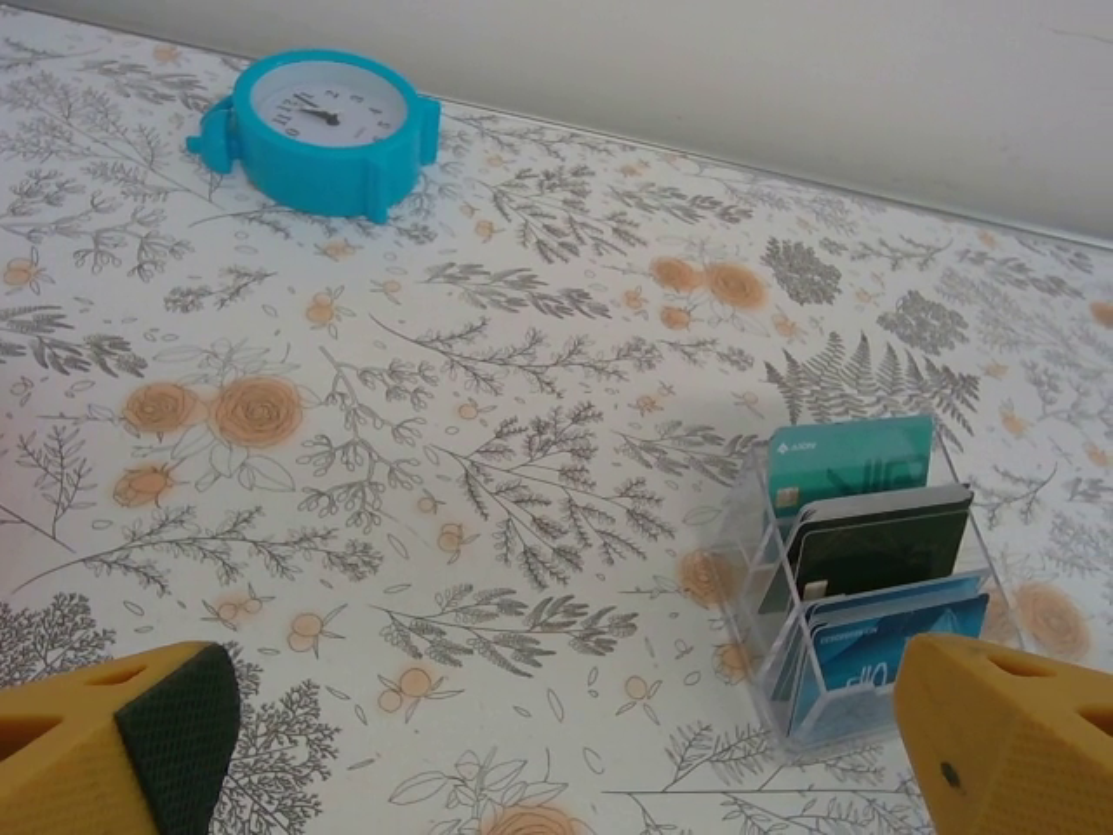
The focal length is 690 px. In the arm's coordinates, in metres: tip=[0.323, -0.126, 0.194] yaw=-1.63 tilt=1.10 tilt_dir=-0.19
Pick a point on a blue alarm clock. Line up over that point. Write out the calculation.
Blue alarm clock: pixel (322, 126)
Going straight down, the gripper lands at: (442, 826)
Offset right in the picture ~ -0.105 m
Offset up in the picture ~ 0.343 m
Picture right, in the arm's axes = (cos(yaw), sin(yaw)) = (cos(-1.63), sin(-1.63)) = (-0.059, -0.998)
Picture up, in the arm's axes = (-sin(yaw), cos(yaw)) = (0.998, -0.059)
Move = offset right * picture right + offset up * picture up = -0.105 * (-0.059, -0.998) + 0.343 * (0.998, -0.059) = (0.349, 0.085) m
Target = tip + move = (0.323, -0.126) + (0.349, 0.085) = (0.672, -0.041) m
Length of the move = sqrt(0.349**2 + 0.085**2) = 0.359 m
Lined up already (within 0.02 m)? 0.359 >= 0.02, so no
